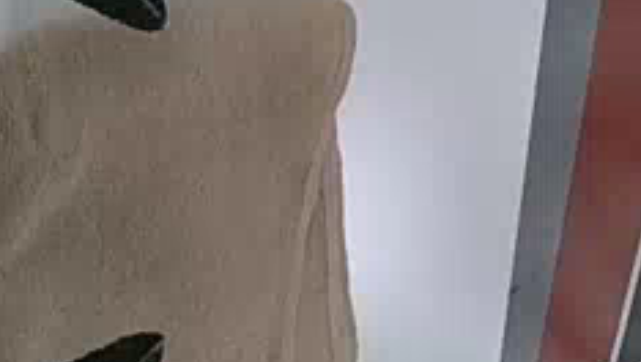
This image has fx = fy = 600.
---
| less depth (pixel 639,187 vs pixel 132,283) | pixel 132,283 |
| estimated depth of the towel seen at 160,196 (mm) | 304 |
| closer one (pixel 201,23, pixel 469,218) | pixel 201,23 |
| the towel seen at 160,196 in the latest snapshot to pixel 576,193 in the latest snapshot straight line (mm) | 2315 |
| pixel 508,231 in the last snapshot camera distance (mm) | 543 |
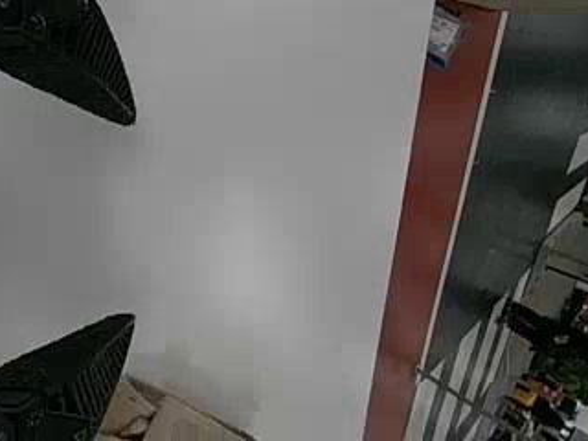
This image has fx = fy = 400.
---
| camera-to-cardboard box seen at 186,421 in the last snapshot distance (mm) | 330 |
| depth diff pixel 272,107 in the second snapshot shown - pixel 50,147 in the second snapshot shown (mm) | 101 |
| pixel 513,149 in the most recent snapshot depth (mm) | 3506 |
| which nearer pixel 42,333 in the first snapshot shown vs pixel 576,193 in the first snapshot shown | pixel 42,333 in the first snapshot shown |
